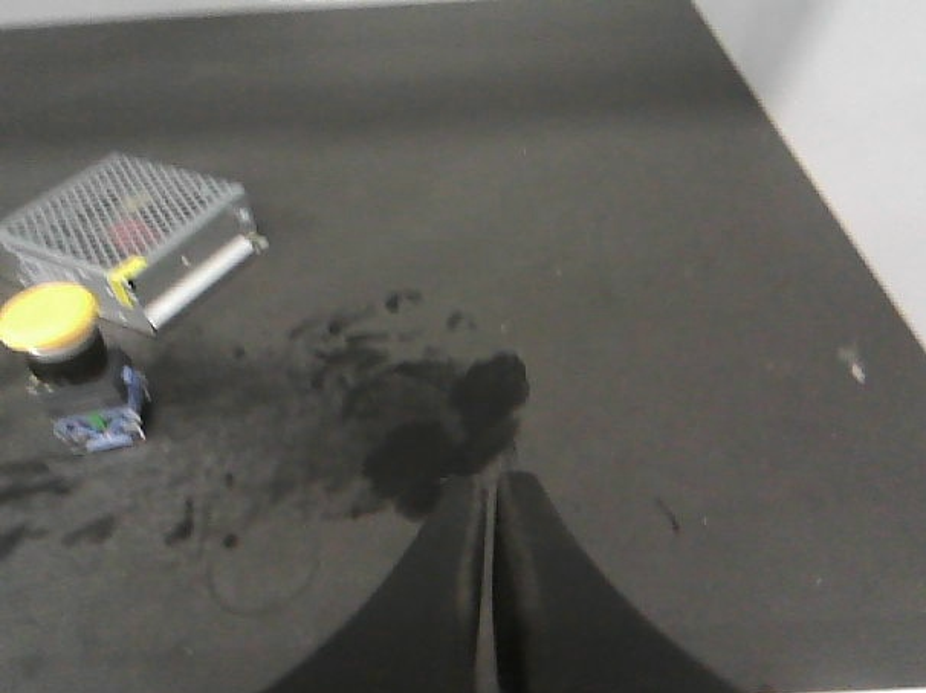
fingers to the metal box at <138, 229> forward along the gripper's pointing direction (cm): 32.6
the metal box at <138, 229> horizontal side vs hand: left
